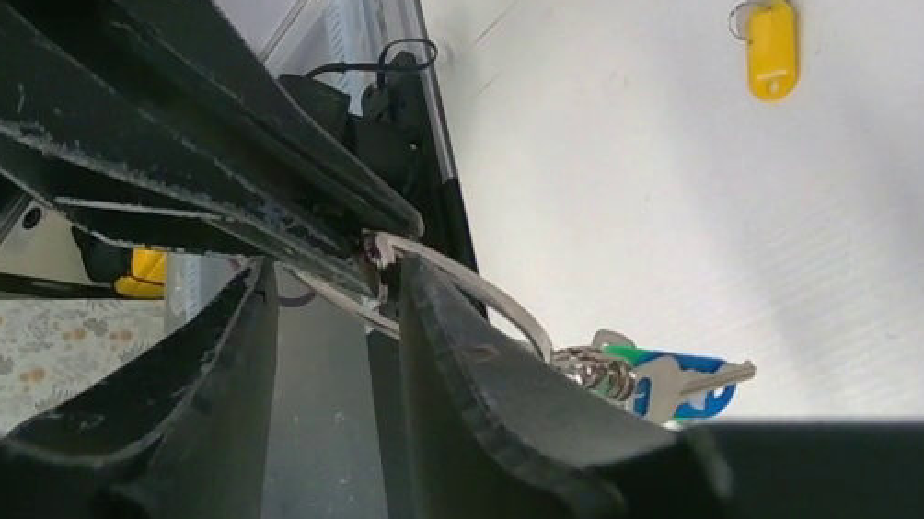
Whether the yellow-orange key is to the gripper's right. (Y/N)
Y.
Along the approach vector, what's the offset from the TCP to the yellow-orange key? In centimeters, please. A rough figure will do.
21 centimeters.
